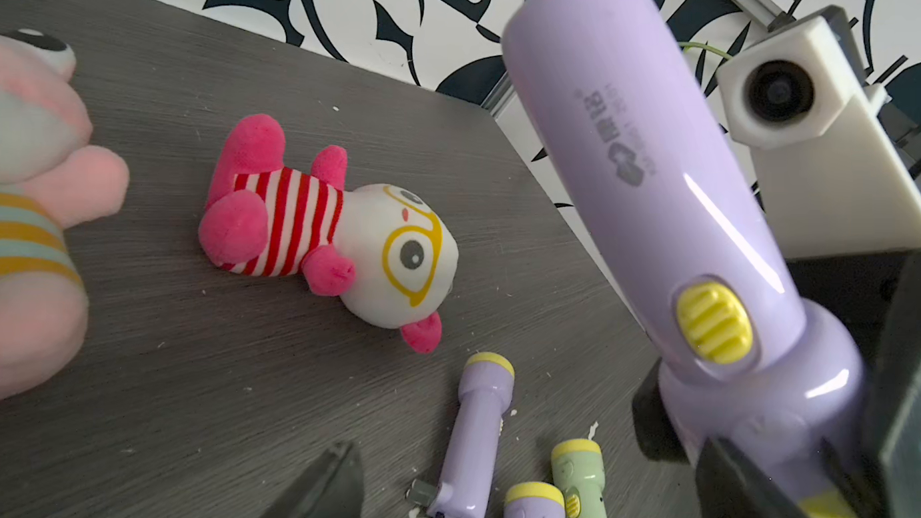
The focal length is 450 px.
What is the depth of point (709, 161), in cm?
9.1
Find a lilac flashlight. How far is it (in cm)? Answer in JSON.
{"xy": [761, 361], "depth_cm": 9.0}
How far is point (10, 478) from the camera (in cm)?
19.3
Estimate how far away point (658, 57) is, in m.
0.091
